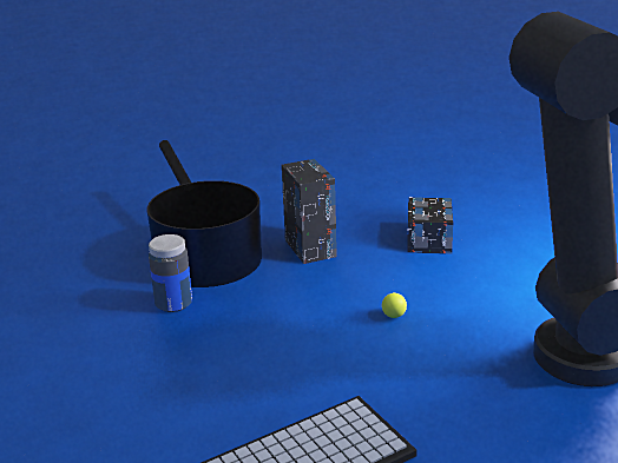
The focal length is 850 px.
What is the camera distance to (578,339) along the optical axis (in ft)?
3.832

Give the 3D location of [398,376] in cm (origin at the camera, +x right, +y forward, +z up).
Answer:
(12.8, 124.2, -20.9)

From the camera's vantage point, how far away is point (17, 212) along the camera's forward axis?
1.775 m

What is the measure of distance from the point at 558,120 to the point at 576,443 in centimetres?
41.3

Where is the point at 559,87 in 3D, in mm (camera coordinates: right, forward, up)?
(290, 986, 167)

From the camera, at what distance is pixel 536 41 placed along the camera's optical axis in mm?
1029

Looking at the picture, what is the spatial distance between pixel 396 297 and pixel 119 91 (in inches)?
56.12

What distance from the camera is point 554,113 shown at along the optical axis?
1.046 meters

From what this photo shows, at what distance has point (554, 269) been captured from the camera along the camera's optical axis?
122.6cm

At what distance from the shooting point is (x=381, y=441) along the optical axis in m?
1.097

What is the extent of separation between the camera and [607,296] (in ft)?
3.764

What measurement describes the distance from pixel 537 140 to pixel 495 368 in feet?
3.033

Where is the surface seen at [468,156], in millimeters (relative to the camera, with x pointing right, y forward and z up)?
(368, 1963, 174)

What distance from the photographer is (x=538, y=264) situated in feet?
4.964

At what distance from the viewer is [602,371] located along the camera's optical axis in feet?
3.906
